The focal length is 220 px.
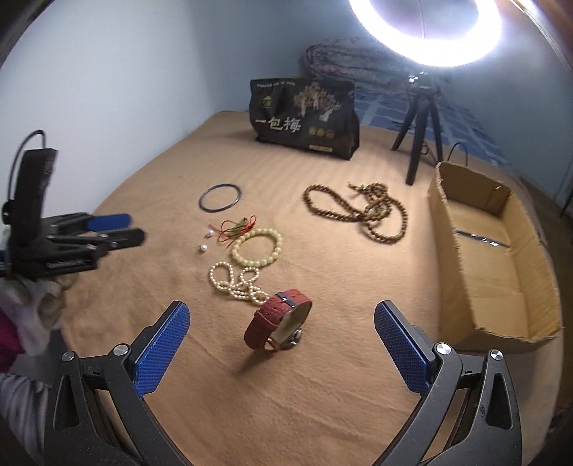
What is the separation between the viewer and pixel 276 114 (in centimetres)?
40.6

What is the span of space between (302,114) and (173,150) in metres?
0.357

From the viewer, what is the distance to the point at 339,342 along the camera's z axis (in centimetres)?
17.9

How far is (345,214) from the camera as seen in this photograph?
0.287 metres

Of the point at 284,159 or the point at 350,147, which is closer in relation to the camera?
the point at 350,147

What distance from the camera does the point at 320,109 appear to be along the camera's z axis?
0.353m

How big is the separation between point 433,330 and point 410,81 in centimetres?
37.1

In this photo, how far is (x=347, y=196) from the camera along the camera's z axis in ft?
1.015

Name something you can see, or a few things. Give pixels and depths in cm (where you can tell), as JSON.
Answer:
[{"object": "red-strap watch", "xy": [279, 322], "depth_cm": 15.0}, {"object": "open cardboard box", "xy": [483, 280]}, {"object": "red-cord charm", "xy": [237, 225]}, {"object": "black printed bag", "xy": [304, 118], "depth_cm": 38.0}, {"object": "pearl necklace", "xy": [230, 284]}, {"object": "tripod", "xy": [419, 136], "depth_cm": 28.9}]

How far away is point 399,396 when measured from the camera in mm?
134

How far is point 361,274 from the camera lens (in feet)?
0.730

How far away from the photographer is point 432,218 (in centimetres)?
25.7

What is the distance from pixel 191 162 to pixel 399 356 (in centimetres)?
49.7

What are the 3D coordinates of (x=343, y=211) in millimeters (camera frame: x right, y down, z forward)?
(85, -37, 290)

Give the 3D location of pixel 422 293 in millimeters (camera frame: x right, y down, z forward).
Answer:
(149, 58, 195)

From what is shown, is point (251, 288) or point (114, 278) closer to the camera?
point (251, 288)

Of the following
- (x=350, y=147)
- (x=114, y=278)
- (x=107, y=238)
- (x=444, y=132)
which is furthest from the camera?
(x=444, y=132)

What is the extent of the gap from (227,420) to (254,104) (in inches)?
20.86
